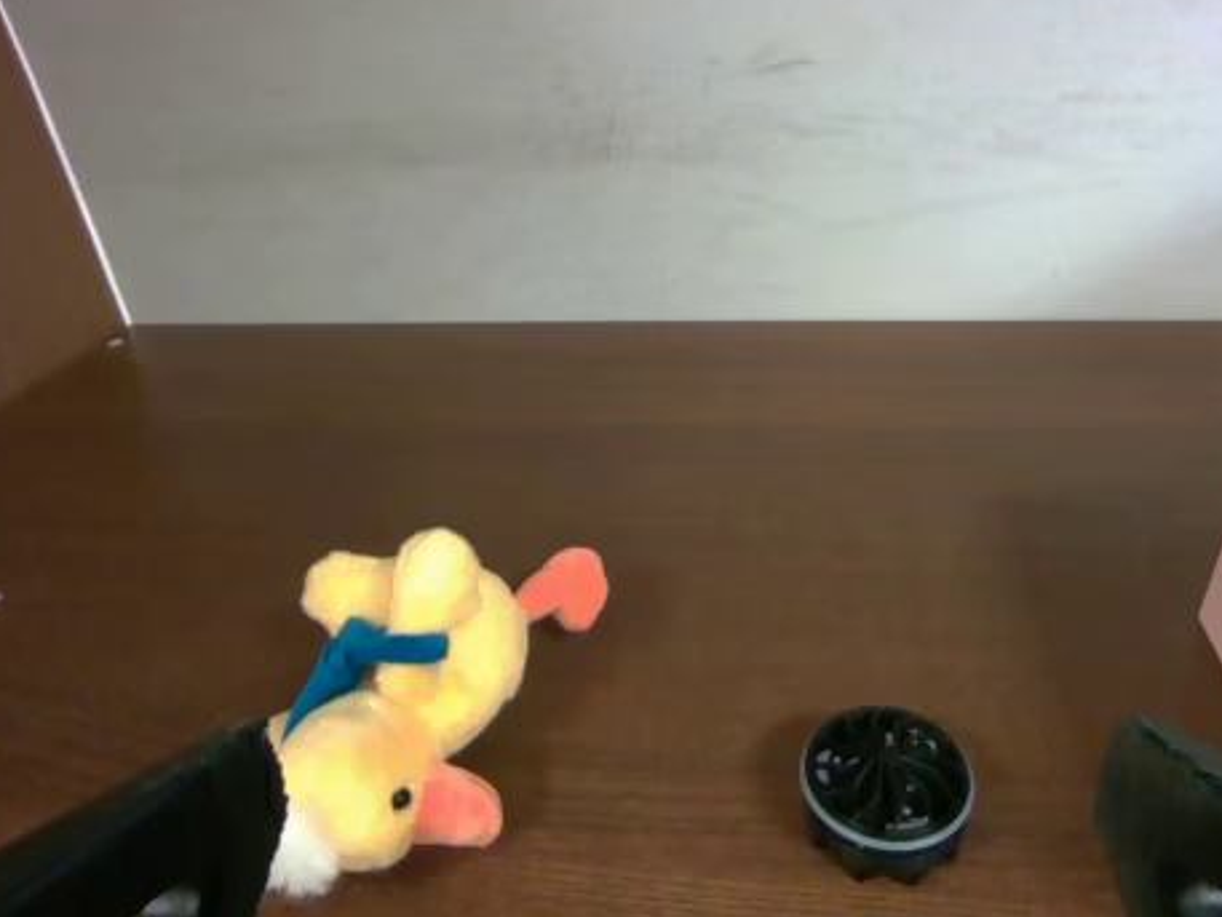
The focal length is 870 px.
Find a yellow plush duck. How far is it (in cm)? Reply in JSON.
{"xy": [421, 616], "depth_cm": 27.6}
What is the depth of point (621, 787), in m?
0.294
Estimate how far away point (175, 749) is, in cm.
31.9
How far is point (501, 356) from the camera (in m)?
0.597
